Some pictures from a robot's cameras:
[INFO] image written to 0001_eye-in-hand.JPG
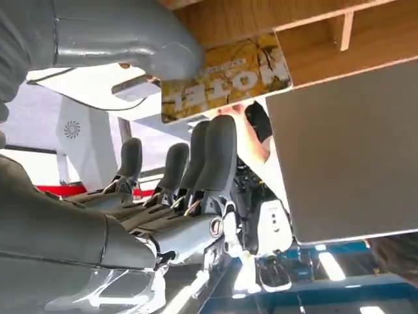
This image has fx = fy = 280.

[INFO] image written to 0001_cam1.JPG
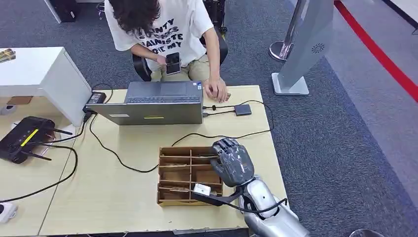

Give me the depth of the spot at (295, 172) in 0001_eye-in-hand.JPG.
9.9 inches.
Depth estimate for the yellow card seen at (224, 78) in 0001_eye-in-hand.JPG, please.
4.7 inches.
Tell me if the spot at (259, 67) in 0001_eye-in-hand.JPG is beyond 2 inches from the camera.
Yes.
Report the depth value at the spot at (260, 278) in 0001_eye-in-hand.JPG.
82.7 inches.
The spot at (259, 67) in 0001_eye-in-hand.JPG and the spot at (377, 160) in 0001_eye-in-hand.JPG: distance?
7.0 inches.
